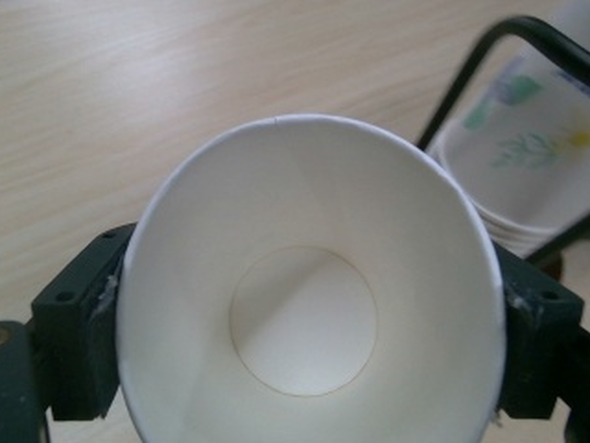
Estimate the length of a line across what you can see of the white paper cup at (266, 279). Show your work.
True size ≈ 6.9 cm
Endpoints: (122, 279), (500, 279)
Size in pixels = 500 − 122 = 378 px
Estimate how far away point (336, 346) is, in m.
0.105
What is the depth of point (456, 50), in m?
0.345
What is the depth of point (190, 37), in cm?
31.3
